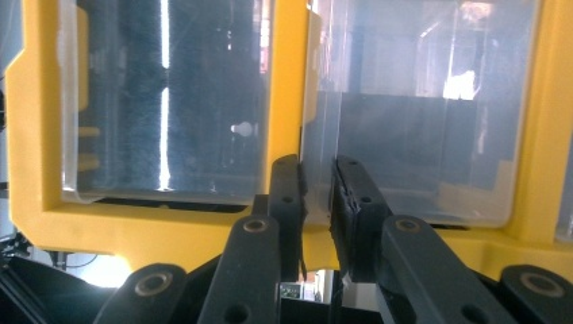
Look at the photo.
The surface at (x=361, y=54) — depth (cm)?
9.4 cm, roughly.

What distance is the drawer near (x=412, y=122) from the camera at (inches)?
Depth: 3.8 in.

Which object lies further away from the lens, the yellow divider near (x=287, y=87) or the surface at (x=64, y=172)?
The surface at (x=64, y=172) is the more distant one.

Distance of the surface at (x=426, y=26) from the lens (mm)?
It's roughly 93 mm from the lens.

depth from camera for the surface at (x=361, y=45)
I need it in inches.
Maybe 3.7 in.

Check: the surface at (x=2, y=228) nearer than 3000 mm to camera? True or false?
true

